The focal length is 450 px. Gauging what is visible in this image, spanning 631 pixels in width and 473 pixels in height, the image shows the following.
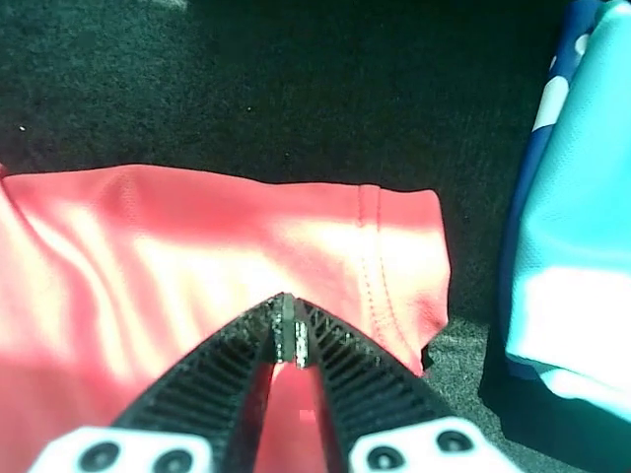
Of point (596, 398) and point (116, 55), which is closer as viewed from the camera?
point (596, 398)

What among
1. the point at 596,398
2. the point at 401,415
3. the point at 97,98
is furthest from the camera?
the point at 97,98

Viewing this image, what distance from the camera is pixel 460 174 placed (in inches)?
7.71

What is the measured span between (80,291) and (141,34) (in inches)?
4.40

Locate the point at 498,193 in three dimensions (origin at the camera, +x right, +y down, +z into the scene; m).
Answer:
(0.081, -0.016, 0.196)

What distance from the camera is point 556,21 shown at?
205 mm

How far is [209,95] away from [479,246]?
0.438 ft

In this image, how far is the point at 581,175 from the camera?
6.60 inches

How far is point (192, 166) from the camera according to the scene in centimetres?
19.1

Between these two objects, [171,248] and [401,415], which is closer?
[401,415]

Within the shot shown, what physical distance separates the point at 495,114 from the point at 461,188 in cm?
3.7

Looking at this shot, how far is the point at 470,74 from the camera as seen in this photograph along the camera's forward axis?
201 millimetres

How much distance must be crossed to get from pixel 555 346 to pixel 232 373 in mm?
107

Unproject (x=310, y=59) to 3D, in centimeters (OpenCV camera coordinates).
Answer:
(-0.1, -7.5, 19.8)

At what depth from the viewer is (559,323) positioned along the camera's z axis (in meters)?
0.148

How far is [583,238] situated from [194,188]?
144mm

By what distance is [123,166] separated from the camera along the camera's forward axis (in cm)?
18.1

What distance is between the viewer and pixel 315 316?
12.2cm

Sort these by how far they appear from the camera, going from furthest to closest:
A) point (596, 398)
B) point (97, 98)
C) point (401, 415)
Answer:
1. point (97, 98)
2. point (596, 398)
3. point (401, 415)

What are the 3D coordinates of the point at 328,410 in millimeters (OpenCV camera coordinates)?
(3, 35, 88)

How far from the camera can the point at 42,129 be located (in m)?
0.190

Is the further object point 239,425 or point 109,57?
point 109,57

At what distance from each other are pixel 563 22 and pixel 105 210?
0.702 ft
